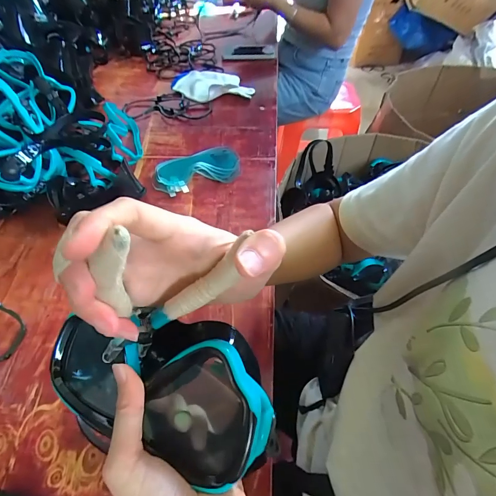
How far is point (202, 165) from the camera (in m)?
0.593
